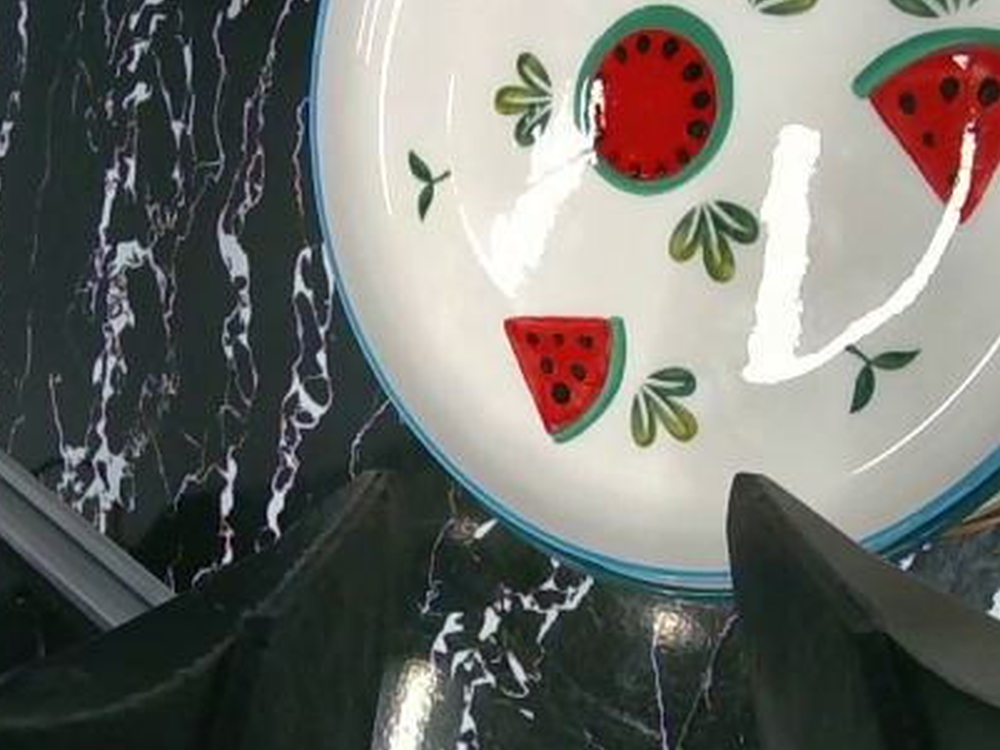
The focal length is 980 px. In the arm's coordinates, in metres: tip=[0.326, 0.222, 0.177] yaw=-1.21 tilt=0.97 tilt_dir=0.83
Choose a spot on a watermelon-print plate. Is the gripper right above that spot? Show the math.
Watermelon-print plate: at (749, 80)
Where the gripper would land: (766, 439)
Gap right in the image ≈ -0.002 m
Gap up in the image ≈ 0.078 m
Image right, in the arm's axes = (cos(yaw), sin(yaw)) = (cos(-1.21), sin(-1.21)) = (0.353, -0.936)
Image up, in the arm's axes = (-sin(yaw), cos(yaw)) = (0.936, 0.353)
Move = gap right × image right + gap up × image up = -0.002 × (0.353, -0.936) + 0.078 × (0.936, 0.353) = (0.072, 0.029) m
Goal = tip + move = (0.326, 0.222) + (0.072, 0.029) = (0.398, 0.251) m
Length of the move = √(0.072² + 0.029²) = 0.078 m
Lined up (within 0.02 m)? 0.078 ≥ 0.02, so no
